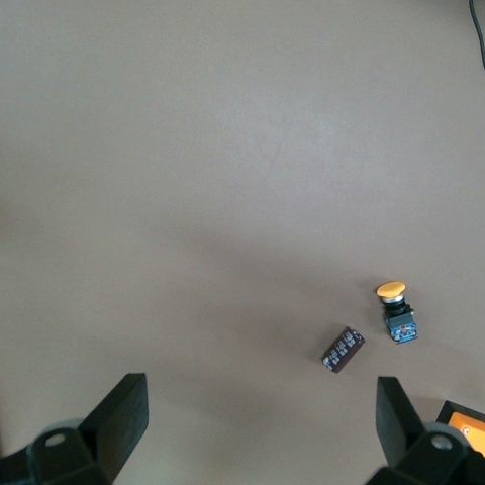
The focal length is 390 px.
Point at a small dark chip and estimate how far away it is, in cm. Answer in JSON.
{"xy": [342, 351], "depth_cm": 54.0}
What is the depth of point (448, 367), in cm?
56.8
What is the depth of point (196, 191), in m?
0.54
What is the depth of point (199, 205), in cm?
54.6
